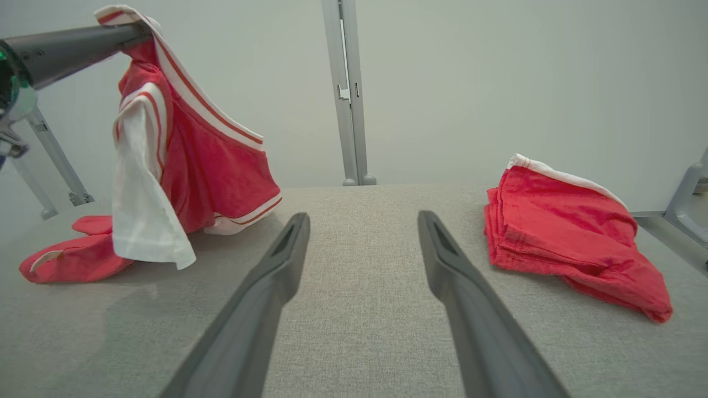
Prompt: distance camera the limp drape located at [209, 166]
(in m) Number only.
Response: 0.257

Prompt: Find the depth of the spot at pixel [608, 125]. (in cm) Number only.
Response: 66.8

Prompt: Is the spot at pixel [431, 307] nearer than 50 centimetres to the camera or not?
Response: yes

